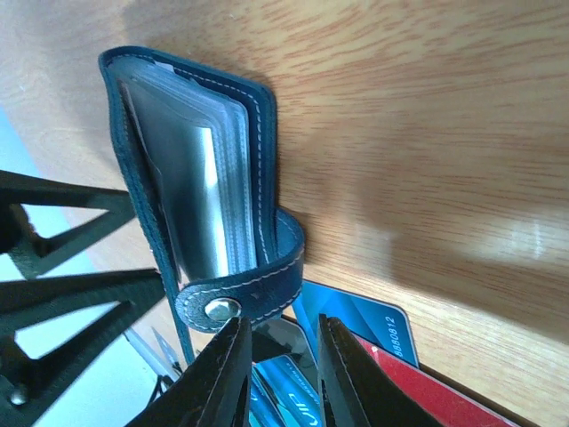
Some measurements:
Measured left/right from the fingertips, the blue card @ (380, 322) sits 3 centimetres to the right.
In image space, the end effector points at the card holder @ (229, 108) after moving up.
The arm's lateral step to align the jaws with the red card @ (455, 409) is 5 centimetres to the right.
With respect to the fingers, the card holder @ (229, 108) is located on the left.
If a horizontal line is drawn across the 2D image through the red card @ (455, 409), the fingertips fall above it.
